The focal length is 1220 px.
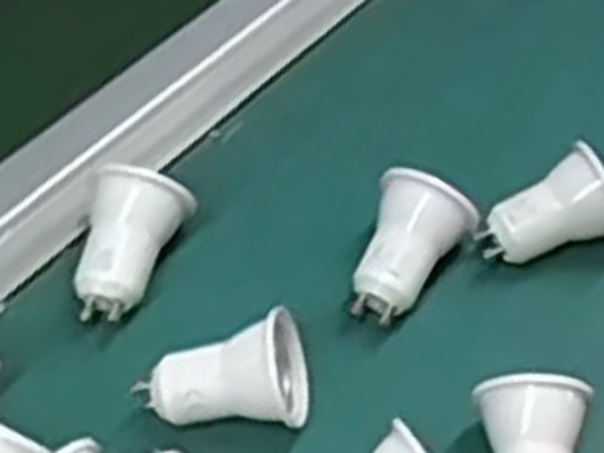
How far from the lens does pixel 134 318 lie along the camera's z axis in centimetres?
39.9

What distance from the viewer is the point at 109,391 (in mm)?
389

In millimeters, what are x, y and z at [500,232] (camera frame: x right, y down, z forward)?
(64, 2, 390)

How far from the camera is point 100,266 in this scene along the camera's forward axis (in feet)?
1.28

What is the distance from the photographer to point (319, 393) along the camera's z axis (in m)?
0.37

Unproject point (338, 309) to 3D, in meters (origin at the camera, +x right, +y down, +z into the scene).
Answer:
(0.012, 0.026, 0.389)

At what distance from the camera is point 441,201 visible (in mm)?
380

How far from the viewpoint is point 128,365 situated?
0.39 metres

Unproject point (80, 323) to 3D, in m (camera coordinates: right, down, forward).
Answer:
(-0.067, 0.030, 0.400)

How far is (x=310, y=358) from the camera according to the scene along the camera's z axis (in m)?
0.38

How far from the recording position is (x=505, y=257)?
1.291ft

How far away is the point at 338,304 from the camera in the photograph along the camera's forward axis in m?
0.39
